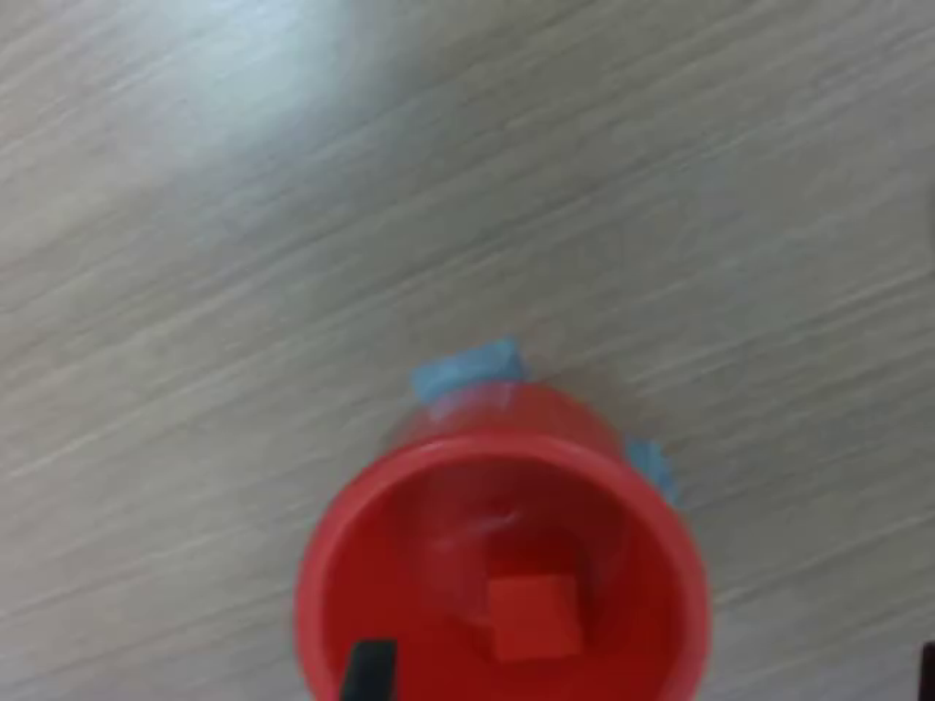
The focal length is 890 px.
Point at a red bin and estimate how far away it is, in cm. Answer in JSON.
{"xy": [437, 498], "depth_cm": 27.0}
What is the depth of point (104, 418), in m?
0.279
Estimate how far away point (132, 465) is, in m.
0.282
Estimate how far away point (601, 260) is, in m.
0.258
